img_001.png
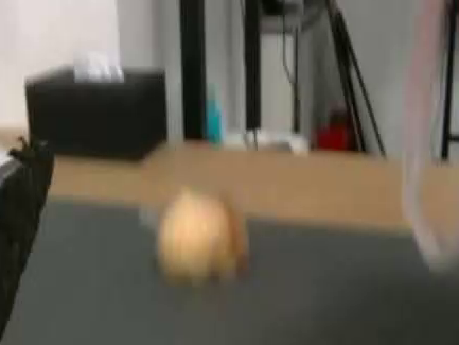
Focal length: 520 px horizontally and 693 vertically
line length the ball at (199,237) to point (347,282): 148 millimeters
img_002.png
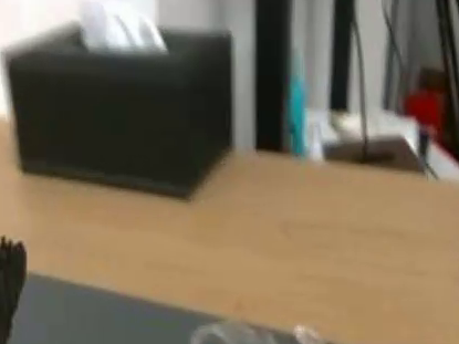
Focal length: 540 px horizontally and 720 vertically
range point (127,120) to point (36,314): 188 millimeters
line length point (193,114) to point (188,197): 57 millimeters
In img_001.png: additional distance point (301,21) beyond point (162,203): 1488 millimeters
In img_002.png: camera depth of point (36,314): 356 millimeters
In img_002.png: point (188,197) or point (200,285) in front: point (200,285)
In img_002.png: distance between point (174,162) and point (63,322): 182 millimeters
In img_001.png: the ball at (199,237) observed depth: 492 millimeters
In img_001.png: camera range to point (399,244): 562 millimeters
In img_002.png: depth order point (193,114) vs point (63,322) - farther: point (193,114)
